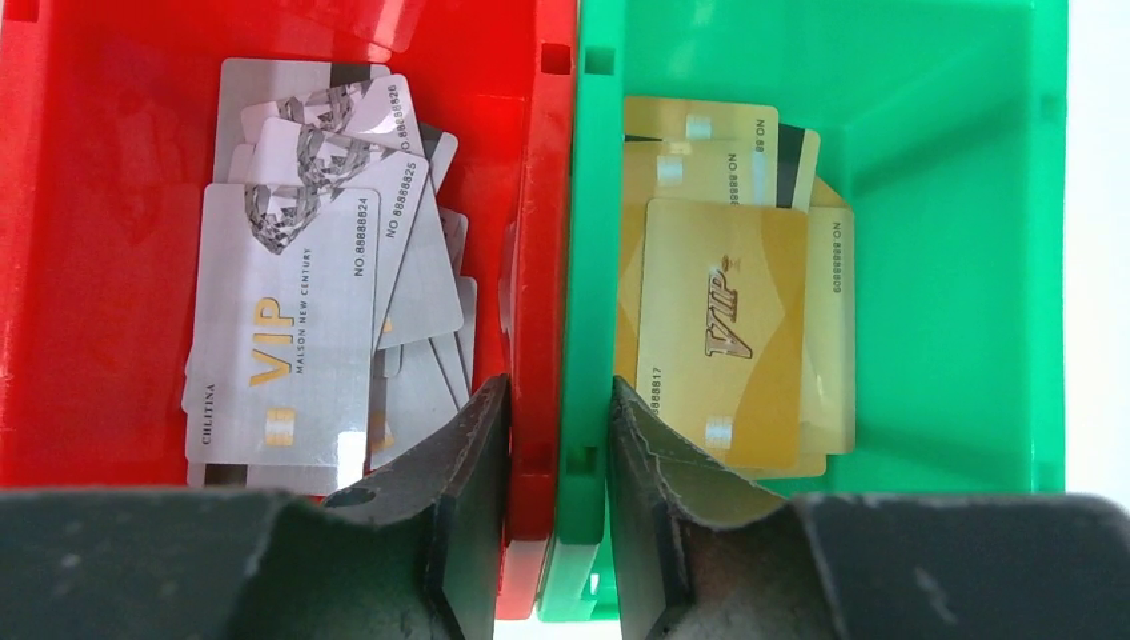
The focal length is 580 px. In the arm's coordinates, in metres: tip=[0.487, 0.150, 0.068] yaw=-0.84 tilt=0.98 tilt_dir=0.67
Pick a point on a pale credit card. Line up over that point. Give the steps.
Pale credit card: at (724, 256)
Going straight down, the gripper lands at: (556, 386)
Offset right in the picture ≈ 0.059 m
Offset up in the picture ≈ 0.043 m
Picture right, in the arm's axes = (cos(yaw), sin(yaw)) = (cos(-0.84), sin(-0.84)) = (0.667, -0.745)
Picture up, in the arm's axes = (-sin(yaw), cos(yaw)) = (0.745, 0.667)
Move = offset right · picture right + offset up · picture up = 0.059 · (0.667, -0.745) + 0.043 · (0.745, 0.667) = (0.071, -0.015) m
Goal = tip + move = (0.487, 0.150) + (0.071, -0.015) = (0.558, 0.135) m
Length of the move = √(0.071² + (-0.015)²) = 0.073 m
Lined up already (within 0.02 m)? 0.073 ≥ 0.02, so no
